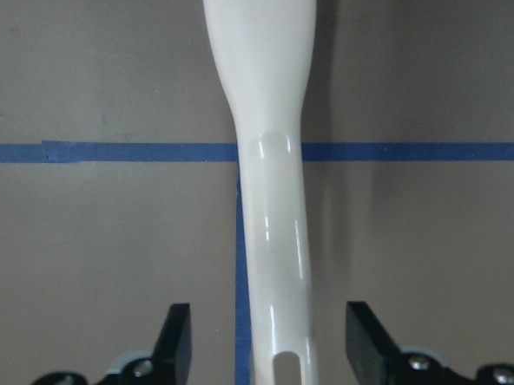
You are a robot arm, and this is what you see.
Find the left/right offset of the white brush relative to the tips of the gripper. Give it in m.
left: 0.005
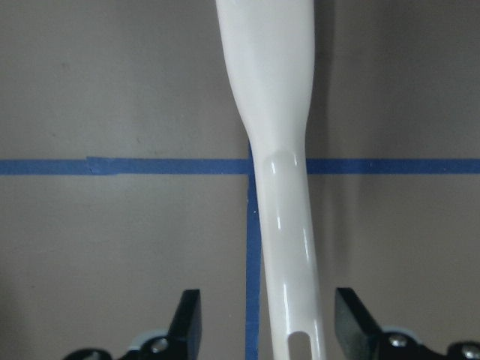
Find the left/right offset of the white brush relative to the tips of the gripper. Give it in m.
left: 0.002
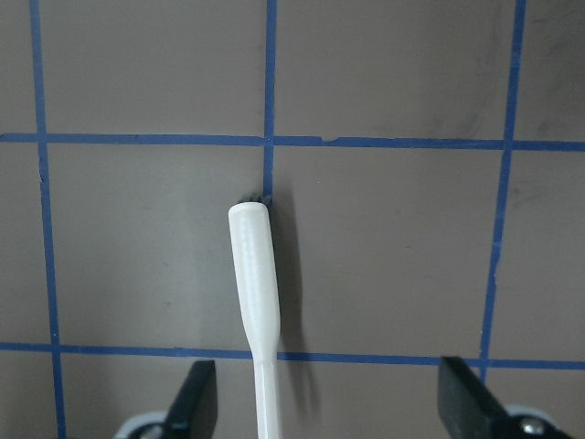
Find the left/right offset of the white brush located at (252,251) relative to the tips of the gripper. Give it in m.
left: 0.052
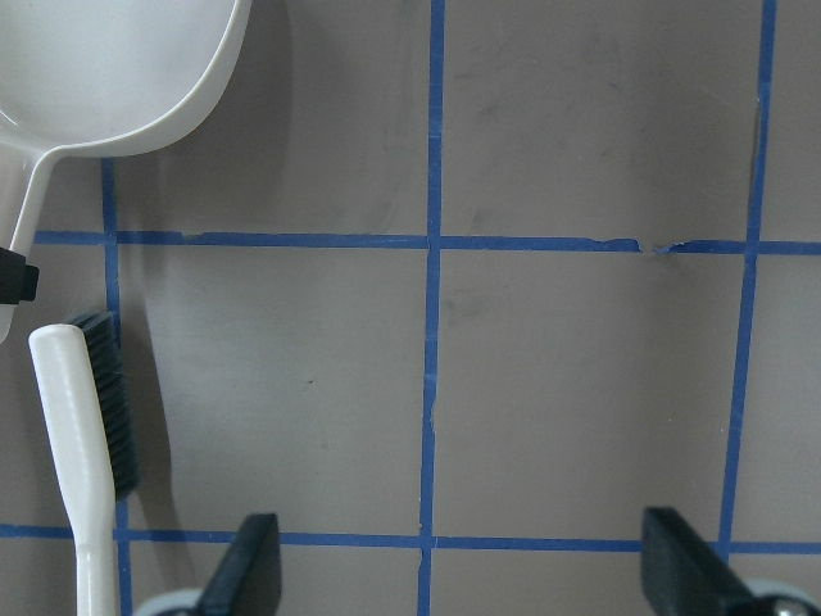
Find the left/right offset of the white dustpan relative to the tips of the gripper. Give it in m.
left: 0.237
